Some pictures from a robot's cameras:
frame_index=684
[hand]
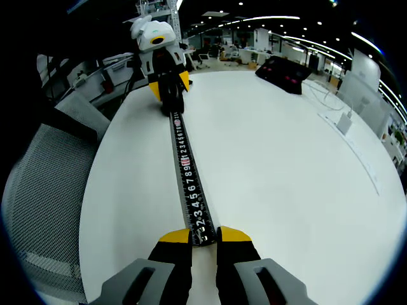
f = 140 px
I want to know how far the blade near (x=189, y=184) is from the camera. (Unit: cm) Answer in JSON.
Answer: {"result_cm": 15.3}
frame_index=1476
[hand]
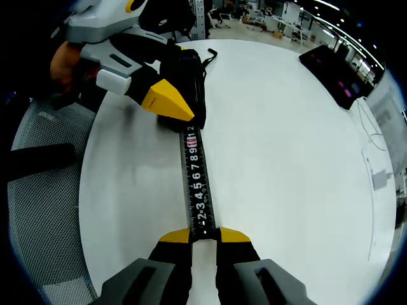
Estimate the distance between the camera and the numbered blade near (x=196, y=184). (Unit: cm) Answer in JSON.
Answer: {"result_cm": 12.1}
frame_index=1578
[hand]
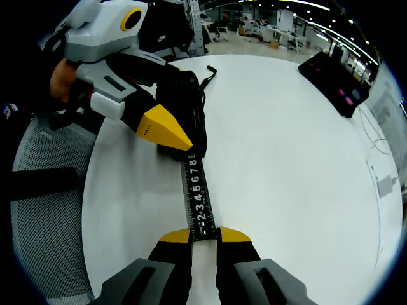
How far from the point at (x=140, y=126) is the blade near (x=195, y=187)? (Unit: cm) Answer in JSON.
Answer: {"result_cm": 7.6}
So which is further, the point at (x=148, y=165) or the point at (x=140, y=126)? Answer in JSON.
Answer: {"result": "point at (x=148, y=165)"}
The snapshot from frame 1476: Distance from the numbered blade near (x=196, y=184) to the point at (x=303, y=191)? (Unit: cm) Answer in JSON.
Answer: {"result_cm": 13.1}
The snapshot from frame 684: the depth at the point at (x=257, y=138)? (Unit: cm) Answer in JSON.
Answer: {"result_cm": 20.6}
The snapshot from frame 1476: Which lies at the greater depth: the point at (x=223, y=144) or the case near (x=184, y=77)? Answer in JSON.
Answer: {"result": "point at (x=223, y=144)"}
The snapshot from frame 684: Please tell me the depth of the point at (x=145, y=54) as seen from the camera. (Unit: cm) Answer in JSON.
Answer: {"result_cm": 21.1}
